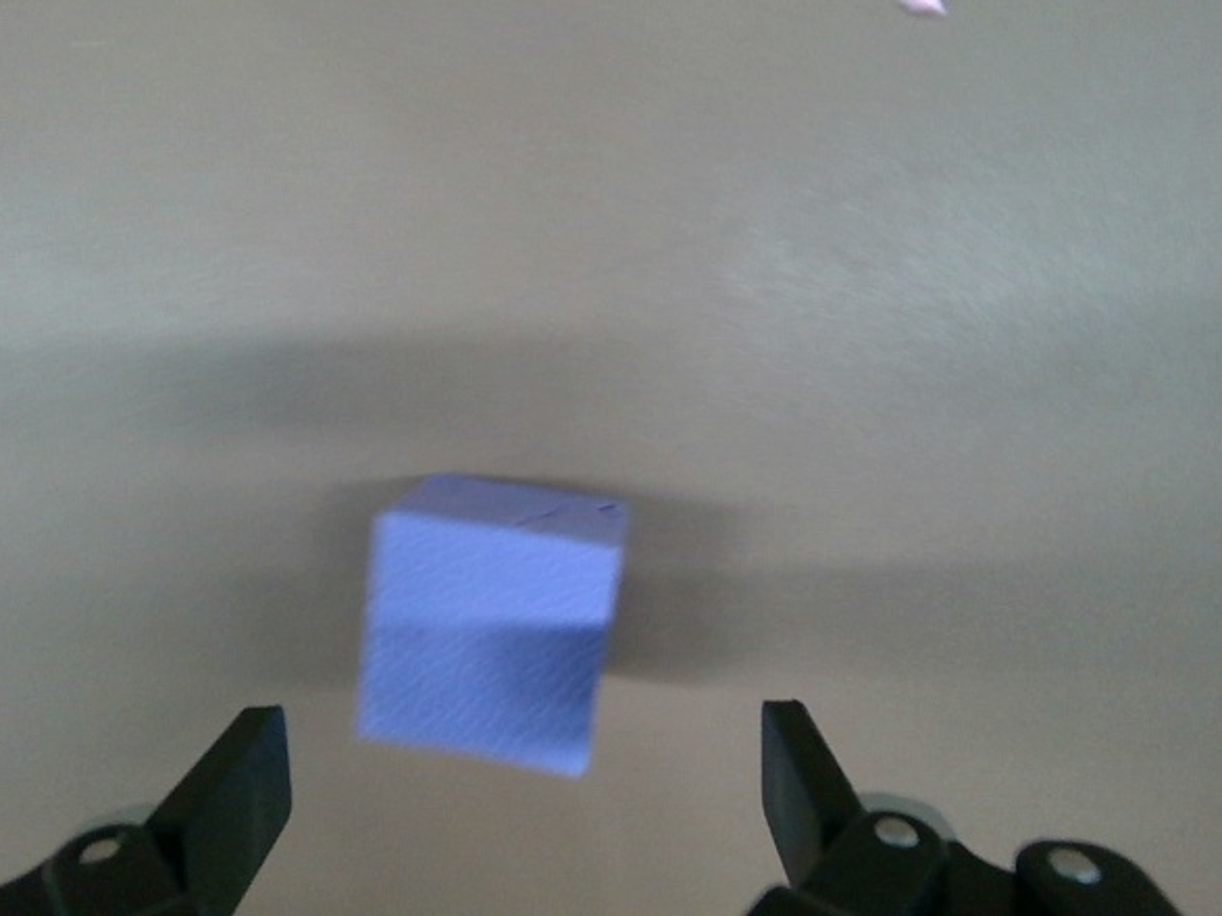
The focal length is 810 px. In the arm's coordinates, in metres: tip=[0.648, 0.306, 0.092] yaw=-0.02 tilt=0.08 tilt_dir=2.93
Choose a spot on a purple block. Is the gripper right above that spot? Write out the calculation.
Purple block: pixel (494, 623)
Going straight down, the gripper lands at: (545, 650)
Offset right in the picture ~ -0.012 m
Offset up in the picture ~ 0.007 m
Picture right, in the arm's axes = (cos(yaw), sin(yaw)) = (cos(-0.02), sin(-0.02)) = (1.000, -0.020)
Picture up, in the arm's axes = (-sin(yaw), cos(yaw)) = (0.020, 1.000)
Move = offset right * picture right + offset up * picture up = -0.012 * (1.000, -0.020) + 0.007 * (0.020, 1.000) = (-0.012, 0.007) m
New position = tip + move = (0.648, 0.306) + (-0.012, 0.007) = (0.636, 0.313) m
Distance to move = sqrt((-0.012)**2 + 0.007**2) = 0.014 m
Lined up (within 0.02 m)? 0.014 < 0.02, so yes
